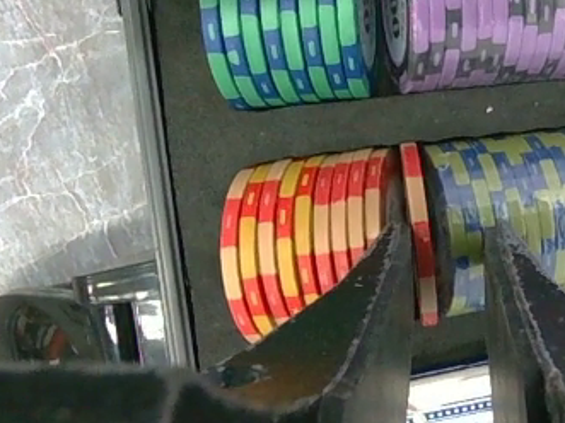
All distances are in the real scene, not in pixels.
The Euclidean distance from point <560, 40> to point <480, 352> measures 0.07 meters.
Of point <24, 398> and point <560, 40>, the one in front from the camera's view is point <24, 398>.
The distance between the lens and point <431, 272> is 0.15 meters.
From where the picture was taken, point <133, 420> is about 0.04 meters away.
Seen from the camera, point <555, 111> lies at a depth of 0.16 meters.
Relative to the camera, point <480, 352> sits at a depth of 0.17 meters.
